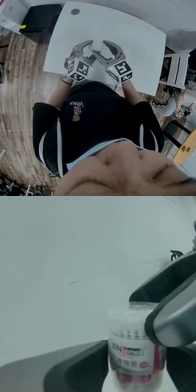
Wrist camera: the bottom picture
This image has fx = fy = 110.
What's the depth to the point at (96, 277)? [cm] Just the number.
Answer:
79.9
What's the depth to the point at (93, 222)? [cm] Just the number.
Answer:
79.4
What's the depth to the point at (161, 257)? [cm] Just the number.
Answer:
109.7
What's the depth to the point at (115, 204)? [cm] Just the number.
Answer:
87.1
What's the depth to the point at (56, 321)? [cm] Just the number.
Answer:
69.2
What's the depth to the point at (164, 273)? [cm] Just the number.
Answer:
12.5
